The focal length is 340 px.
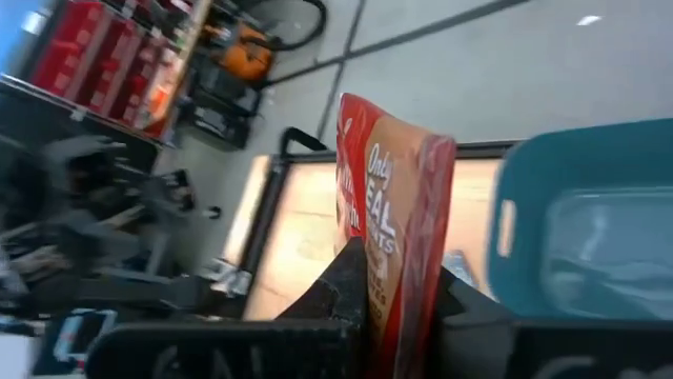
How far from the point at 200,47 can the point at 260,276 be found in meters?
2.77

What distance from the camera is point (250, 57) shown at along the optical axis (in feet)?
9.70

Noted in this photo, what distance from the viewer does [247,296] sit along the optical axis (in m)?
0.78

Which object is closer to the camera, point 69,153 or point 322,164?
point 69,153

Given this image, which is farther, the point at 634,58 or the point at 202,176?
the point at 202,176

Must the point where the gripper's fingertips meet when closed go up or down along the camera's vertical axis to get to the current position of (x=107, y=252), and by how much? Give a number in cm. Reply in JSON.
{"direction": "down", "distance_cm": 3.8}

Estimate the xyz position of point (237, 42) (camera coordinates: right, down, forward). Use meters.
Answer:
(-0.855, -1.268, 2.887)

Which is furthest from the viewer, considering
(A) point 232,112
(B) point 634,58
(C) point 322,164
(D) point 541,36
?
(A) point 232,112

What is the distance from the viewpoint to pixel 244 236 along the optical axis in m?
0.86

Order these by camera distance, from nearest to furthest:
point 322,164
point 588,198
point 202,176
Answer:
point 588,198
point 322,164
point 202,176

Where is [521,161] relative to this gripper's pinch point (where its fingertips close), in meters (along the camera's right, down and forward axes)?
(0.180, -0.050, 0.243)

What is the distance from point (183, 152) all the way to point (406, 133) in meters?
4.25

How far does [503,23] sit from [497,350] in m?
1.84

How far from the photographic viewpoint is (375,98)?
1.96 metres

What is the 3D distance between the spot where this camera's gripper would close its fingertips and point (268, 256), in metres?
0.71

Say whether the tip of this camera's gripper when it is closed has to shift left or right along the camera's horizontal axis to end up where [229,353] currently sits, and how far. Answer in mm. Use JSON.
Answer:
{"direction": "left", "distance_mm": 22}

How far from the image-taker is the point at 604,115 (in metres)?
1.13

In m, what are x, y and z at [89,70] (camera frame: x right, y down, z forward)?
(-2.529, -1.241, 3.441)

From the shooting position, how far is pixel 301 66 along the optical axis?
2702 mm

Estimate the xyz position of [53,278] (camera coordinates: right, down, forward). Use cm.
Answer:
(-26.6, 8.1, 31.5)

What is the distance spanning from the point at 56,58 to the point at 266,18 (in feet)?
6.88

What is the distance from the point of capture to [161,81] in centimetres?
287.7

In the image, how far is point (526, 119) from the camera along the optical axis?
51.51 inches

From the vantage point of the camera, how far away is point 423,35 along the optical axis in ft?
6.12

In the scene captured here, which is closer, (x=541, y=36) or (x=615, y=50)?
(x=615, y=50)

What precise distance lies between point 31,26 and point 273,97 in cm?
250.9

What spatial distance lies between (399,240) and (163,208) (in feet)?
1.22
